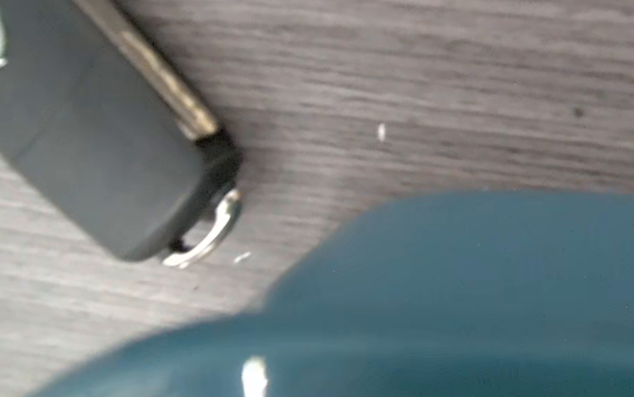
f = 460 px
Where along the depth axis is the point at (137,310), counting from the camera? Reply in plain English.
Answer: The camera is separated from the point at (137,310) by 12.6 cm.
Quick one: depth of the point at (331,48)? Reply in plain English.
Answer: The depth of the point at (331,48) is 9.0 cm.
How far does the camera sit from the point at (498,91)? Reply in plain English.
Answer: The camera sees the point at (498,91) at a depth of 8.0 cm.
